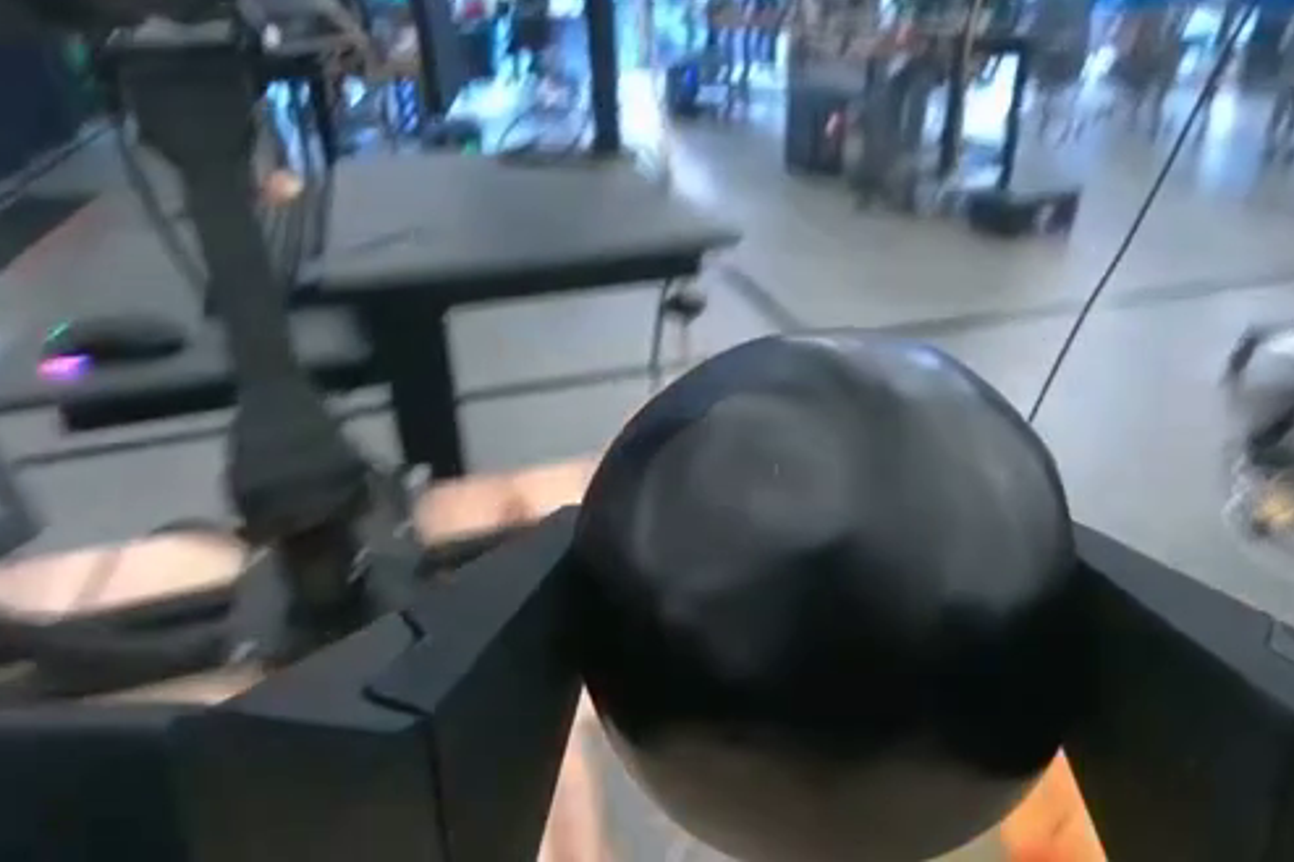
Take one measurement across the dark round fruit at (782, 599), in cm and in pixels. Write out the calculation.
Actual size ~ 4.8 cm
Edges: (582, 599), (1064, 599)
Apparent size = 1064 - 582 = 482 px
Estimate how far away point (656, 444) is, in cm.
8.6
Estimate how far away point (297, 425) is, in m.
0.540
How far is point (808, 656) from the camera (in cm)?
7.6
